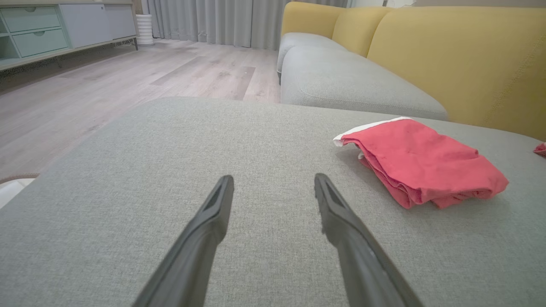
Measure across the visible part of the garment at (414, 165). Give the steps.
True size ≈ 17.0 cm
Endpoints: (345, 133), (481, 198)
Size in pixels = √((481 − 345)² + (198 − 133)²) = 151 px
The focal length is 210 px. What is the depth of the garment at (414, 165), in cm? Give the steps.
Depth = focal length × true size / size in pixels = 210 × 17.0 / 151 = 23.6 cm
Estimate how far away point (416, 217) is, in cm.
23.0
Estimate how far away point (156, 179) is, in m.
0.245
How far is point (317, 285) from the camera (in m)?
0.173
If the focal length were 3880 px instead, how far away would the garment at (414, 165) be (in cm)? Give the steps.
Depth = focal length × true size / size in pixels = 3880 × 17.0 / 151 = 436.8 cm
